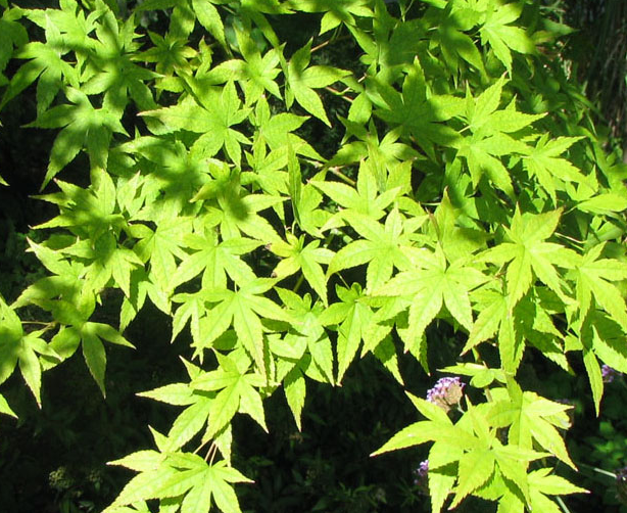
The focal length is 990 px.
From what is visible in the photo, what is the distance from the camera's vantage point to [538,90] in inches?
67.6

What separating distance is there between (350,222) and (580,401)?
260 centimetres

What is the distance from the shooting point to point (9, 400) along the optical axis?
3088 mm

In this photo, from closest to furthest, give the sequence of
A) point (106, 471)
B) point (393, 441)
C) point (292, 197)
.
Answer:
point (393, 441)
point (292, 197)
point (106, 471)

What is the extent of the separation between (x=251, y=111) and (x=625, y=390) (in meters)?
2.70

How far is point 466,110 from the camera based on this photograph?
1.41 metres

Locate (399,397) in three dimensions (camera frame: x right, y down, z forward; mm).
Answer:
(299, 484, 3413)

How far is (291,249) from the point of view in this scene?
1.36 meters

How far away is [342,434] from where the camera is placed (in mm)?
3332

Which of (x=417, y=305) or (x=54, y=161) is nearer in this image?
(x=417, y=305)

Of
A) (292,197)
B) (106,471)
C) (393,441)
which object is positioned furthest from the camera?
(106,471)

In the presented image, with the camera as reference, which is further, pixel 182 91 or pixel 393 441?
pixel 182 91

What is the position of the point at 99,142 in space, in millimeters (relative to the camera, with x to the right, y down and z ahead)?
(-328, -175, 1521)

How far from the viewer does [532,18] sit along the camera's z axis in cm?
176

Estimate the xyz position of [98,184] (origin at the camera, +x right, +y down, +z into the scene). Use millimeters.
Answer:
(-322, -108, 1487)

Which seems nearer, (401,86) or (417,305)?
(417,305)

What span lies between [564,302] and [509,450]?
0.21 m

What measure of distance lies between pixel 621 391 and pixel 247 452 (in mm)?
1545

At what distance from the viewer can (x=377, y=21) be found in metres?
1.50

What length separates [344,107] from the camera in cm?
422

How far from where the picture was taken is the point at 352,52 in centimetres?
408

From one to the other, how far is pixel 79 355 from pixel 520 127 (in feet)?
7.98

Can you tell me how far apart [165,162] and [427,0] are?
480mm
